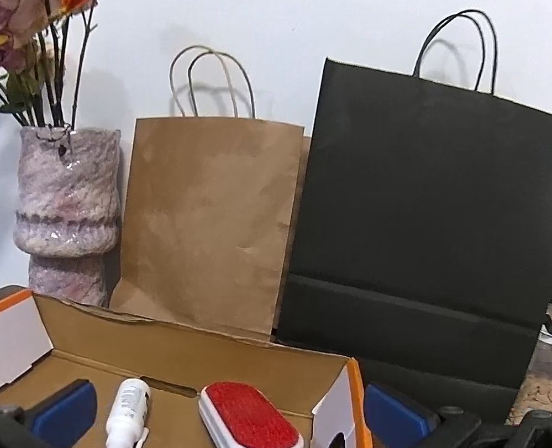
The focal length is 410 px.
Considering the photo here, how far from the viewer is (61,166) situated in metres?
0.398

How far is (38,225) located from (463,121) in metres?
0.443

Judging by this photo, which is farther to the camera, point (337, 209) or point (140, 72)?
point (140, 72)

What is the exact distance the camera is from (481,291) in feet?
1.096

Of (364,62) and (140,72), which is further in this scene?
(140,72)

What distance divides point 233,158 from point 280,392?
236 mm

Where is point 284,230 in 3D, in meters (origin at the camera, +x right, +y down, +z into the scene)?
(0.008, 0.007, 0.414)

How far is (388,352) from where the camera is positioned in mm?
355

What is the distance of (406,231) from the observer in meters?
0.348

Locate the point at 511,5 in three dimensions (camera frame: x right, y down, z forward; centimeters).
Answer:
(29.3, -27.9, 39.1)

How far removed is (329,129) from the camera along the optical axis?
0.356 meters

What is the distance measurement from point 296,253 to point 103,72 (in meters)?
0.371

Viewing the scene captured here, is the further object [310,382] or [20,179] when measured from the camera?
[20,179]

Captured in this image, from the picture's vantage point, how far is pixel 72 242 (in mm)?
413

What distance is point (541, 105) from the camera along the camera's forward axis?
0.403m

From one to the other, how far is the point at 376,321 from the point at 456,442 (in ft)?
0.962

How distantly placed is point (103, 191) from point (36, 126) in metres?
0.109

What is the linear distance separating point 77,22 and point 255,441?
0.574 m

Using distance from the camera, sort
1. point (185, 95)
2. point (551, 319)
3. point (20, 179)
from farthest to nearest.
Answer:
1. point (185, 95)
2. point (20, 179)
3. point (551, 319)

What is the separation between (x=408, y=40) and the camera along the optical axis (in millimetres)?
426

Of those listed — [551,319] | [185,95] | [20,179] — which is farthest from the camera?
[185,95]

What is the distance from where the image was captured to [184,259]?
1.409ft

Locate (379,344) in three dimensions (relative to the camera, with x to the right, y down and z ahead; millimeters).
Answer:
(97, 107, 356)
